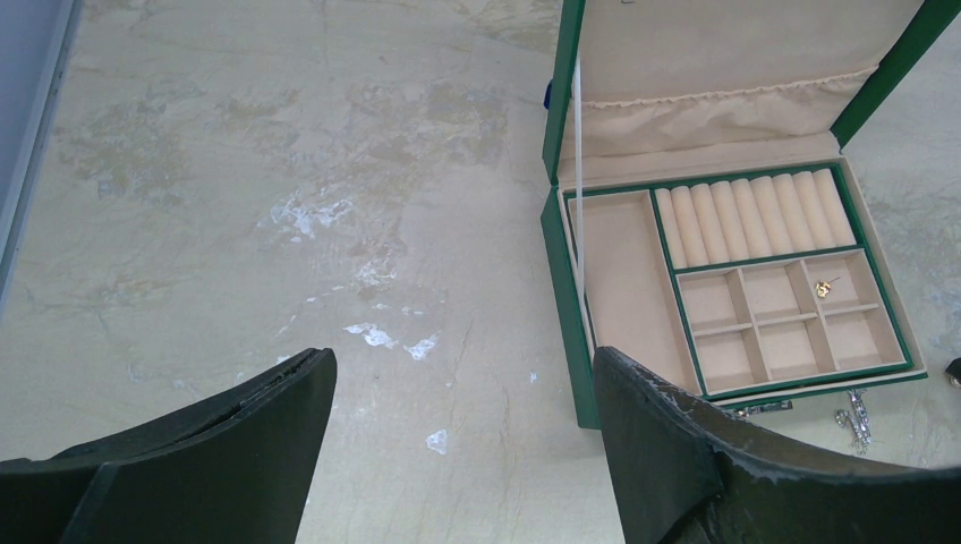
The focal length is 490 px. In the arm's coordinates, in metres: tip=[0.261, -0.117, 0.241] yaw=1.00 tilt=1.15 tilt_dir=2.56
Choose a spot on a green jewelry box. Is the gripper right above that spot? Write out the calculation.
Green jewelry box: pixel (715, 95)
Spot straight below the gripper: (468, 405)
Error right in the image ~ 0.163 m
Error up in the image ~ 0.192 m
Image right, in the arm's axes = (cos(yaw), sin(yaw)) = (cos(1.00), sin(1.00)) = (0.540, 0.841)
Image up, in the arm's axes = (-sin(yaw), cos(yaw)) = (-0.841, 0.540)
Move = error right * image right + error up * image up = 0.163 * (0.540, 0.841) + 0.192 * (-0.841, 0.540) = (-0.073, 0.241) m
New position = tip + move = (0.261, -0.117) + (-0.073, 0.241) = (0.188, 0.124) m
Distance to move = sqrt((-0.073)**2 + 0.241**2) = 0.252 m
Lined up (within 0.02 m)? 0.252 >= 0.02, so no
